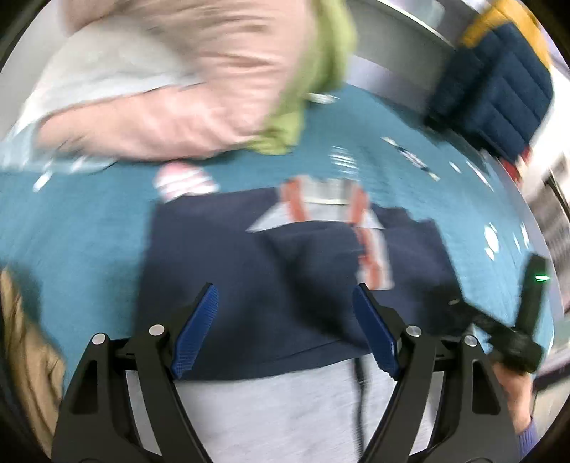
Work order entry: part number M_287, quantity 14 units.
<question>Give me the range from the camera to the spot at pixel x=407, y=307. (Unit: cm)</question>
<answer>23.6cm</answer>
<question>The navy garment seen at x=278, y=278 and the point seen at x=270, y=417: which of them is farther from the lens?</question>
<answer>the navy garment</answer>
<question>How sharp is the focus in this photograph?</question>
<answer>The image is noticeably soft and blurry throughout much of the scene.</answer>
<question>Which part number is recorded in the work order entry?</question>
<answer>M_287</answer>
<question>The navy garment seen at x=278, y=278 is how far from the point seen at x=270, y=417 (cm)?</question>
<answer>14.3cm</answer>
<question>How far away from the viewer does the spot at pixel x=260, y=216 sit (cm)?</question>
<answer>26.6cm</answer>
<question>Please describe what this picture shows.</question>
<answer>A dark navy garment lies spread out on a teal surface, with bunched fabric behind it and dark gripper jaws in the foreground.</answer>
